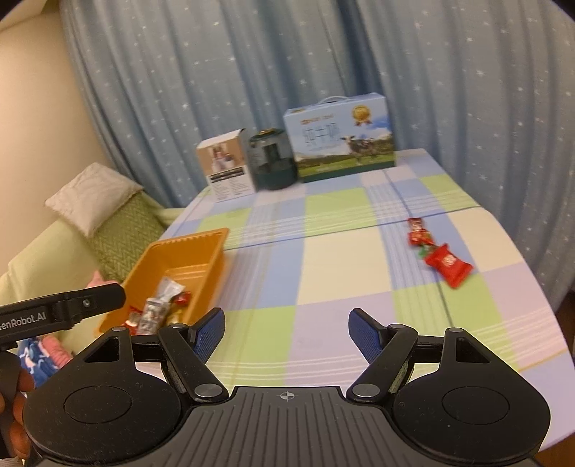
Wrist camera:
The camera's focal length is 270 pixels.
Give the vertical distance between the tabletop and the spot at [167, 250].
0.050 m
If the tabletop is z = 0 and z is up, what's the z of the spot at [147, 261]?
0.057 m
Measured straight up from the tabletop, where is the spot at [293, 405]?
0.250 m
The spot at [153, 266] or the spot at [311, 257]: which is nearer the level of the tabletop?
the spot at [311, 257]
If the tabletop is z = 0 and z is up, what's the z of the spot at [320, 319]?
0.000 m
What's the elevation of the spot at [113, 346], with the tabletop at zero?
0.255 m
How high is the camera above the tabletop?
0.308 m
